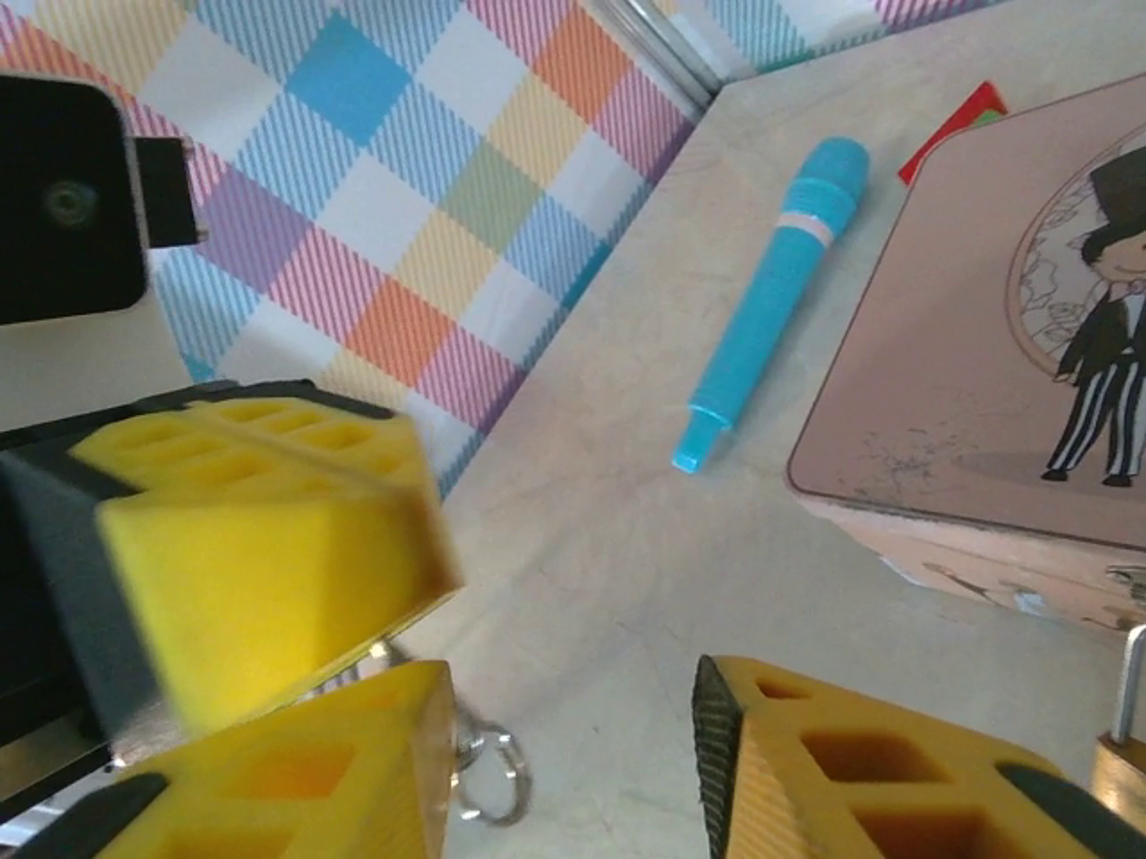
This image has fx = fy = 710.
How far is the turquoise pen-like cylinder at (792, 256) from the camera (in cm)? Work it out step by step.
Physical size ~ 23.7 cm
Opposite edges: (685, 472), (851, 140)
Apparent size = sqrt((851 - 685)**2 + (472 - 140)**2) = 371 px
Distance = focal length * physical size / apparent size = 710 * 23.7 / 371 = 45.4 cm
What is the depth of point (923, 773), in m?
0.064
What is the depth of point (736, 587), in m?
0.377
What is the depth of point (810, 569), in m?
0.347
